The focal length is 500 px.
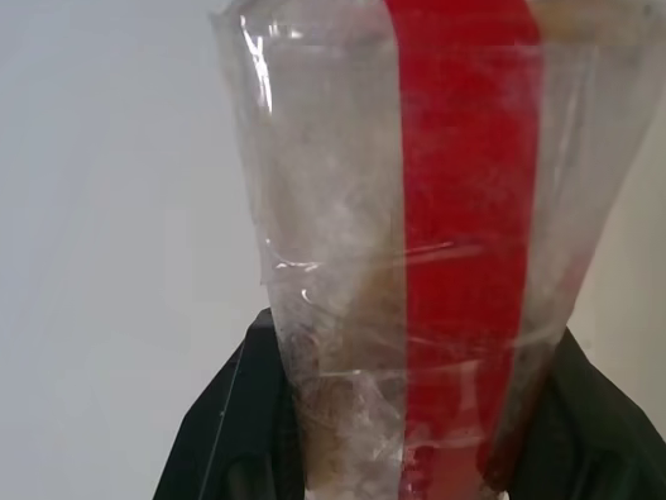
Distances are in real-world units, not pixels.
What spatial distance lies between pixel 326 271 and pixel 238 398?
0.83 inches

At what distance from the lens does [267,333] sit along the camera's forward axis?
0.240 ft

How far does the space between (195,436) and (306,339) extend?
0.02 meters

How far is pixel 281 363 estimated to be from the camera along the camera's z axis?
0.224 feet

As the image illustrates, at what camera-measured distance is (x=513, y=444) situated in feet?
0.22

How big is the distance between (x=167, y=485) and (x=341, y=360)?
26mm

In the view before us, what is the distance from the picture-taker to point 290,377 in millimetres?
68

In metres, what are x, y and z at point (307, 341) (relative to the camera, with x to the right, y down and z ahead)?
(-0.003, 0.012, 0.064)

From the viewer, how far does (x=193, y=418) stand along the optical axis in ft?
0.21

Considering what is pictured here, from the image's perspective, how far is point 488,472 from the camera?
69mm

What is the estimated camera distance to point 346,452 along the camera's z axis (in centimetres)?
6.9

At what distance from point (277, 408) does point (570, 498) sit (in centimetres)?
3.9

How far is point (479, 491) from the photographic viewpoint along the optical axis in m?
0.07

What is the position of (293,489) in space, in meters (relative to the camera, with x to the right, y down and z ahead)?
(-0.006, 0.034, 0.070)

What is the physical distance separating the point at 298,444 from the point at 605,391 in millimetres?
43

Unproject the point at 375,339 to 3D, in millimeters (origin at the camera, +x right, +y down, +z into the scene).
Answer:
(5, 11, 60)

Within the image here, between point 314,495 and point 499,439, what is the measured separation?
0.03 metres

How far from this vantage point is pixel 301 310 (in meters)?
0.06
